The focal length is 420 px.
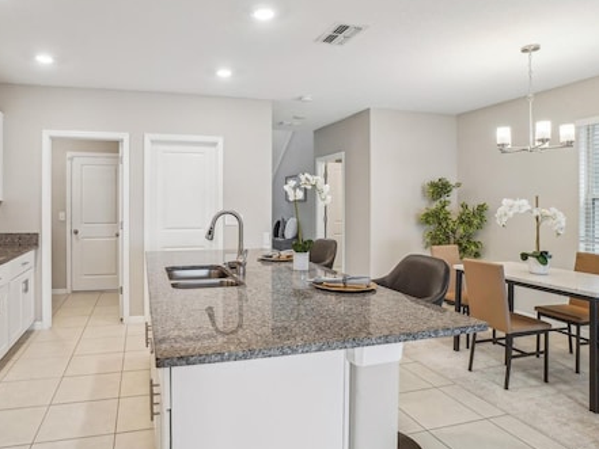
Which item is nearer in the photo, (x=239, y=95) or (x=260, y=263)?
(x=260, y=263)

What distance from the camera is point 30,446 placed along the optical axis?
2153 millimetres

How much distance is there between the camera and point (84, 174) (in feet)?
19.1

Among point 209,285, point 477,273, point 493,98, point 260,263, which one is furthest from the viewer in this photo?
point 493,98

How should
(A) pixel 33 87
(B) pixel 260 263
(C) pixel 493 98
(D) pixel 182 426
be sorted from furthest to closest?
(C) pixel 493 98 > (A) pixel 33 87 > (B) pixel 260 263 > (D) pixel 182 426

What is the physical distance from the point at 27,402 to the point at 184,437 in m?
2.04

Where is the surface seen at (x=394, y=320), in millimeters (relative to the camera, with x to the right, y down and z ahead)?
(322, 334, 1533)

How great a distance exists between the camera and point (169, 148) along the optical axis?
464cm

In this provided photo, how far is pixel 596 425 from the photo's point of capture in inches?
109

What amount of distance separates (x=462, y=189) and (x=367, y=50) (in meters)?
3.23

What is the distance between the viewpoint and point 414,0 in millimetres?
2702

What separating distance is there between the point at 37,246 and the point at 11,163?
89 centimetres

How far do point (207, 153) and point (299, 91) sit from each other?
4.13ft

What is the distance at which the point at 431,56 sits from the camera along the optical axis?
12.3ft

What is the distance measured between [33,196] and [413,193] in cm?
468

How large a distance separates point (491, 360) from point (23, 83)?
5.09 m

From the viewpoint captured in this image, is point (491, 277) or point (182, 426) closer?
point (182, 426)

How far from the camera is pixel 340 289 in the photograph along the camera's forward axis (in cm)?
195

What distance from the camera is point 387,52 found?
3605mm

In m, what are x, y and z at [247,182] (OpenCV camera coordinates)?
(-0.62, -0.50, 4.94)

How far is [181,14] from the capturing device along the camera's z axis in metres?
2.70

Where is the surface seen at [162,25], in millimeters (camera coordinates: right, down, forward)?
(-967, -1407, 2847)

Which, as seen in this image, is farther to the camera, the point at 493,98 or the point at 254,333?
the point at 493,98
